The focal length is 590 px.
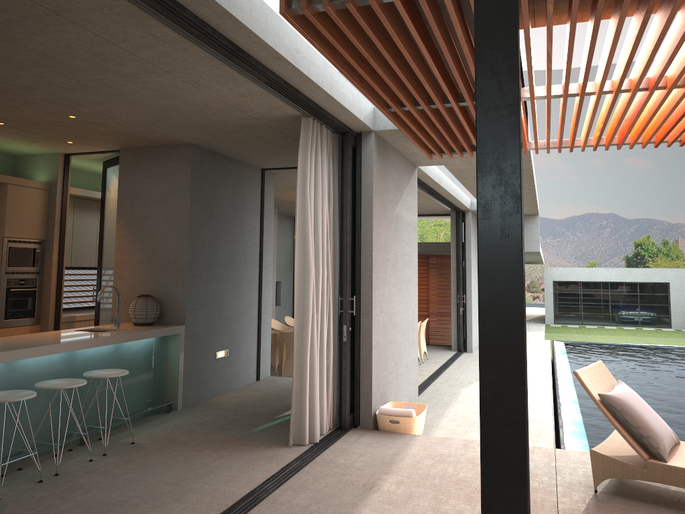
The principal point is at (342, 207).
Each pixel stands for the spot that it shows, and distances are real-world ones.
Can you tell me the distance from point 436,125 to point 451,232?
9137mm

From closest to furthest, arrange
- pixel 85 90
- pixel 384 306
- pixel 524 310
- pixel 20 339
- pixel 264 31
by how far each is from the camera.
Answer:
pixel 524 310 → pixel 264 31 → pixel 85 90 → pixel 20 339 → pixel 384 306

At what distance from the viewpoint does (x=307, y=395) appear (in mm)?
5208

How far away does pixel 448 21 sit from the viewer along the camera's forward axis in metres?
3.40

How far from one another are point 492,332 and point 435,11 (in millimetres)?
1881

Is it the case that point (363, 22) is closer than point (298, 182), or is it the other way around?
point (363, 22)

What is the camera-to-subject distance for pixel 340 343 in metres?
5.98

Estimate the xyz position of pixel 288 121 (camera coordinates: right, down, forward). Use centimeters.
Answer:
(-52, -83, 573)

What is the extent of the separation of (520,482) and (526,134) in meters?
5.06

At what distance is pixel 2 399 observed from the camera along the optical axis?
4117mm

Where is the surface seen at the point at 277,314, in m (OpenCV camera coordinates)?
(-1.65, 2.71, 14.92)

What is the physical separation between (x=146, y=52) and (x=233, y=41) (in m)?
0.65

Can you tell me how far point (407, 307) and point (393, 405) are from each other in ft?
4.51

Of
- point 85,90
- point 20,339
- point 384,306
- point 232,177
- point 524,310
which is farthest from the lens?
point 232,177

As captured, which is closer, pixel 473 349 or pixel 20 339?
pixel 20 339

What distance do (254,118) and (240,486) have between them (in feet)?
10.4

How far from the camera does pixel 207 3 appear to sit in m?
3.20

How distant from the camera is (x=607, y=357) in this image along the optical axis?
1300cm

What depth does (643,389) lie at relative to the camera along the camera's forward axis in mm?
9454

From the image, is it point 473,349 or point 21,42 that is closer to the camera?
point 21,42

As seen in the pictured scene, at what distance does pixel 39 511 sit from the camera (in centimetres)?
370

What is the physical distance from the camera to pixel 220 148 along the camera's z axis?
706cm

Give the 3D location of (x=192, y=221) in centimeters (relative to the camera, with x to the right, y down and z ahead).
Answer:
(-171, 17, 673)
